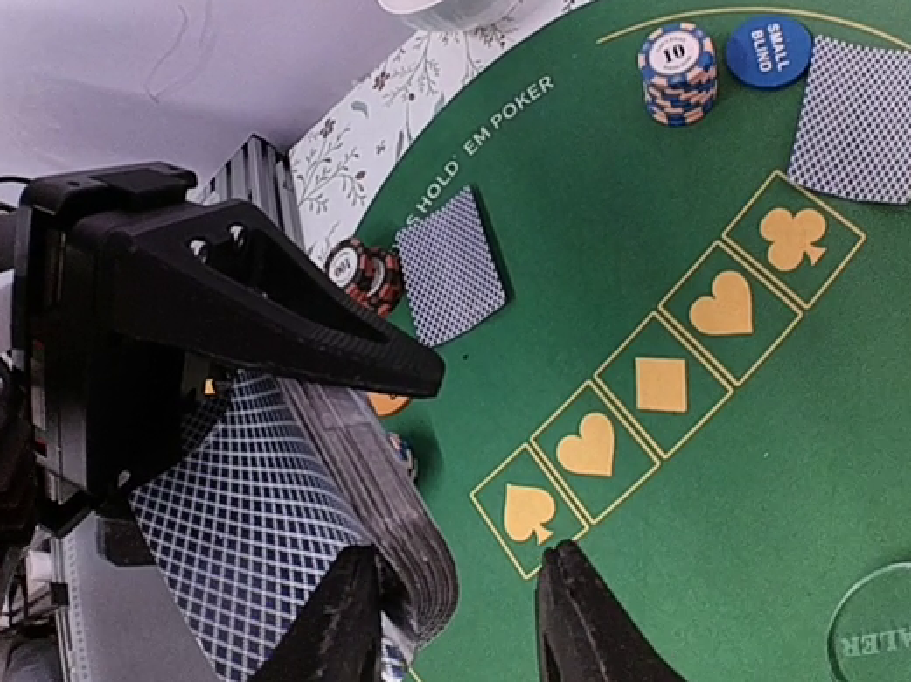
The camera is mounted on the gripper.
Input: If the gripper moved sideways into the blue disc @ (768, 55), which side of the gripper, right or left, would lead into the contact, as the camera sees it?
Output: right
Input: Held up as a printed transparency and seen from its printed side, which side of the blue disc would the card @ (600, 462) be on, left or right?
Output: left
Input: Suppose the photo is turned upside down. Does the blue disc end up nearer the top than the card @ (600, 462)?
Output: no
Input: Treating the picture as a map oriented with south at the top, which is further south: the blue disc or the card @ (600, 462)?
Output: the blue disc
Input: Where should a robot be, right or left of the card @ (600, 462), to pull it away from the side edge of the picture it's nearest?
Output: left
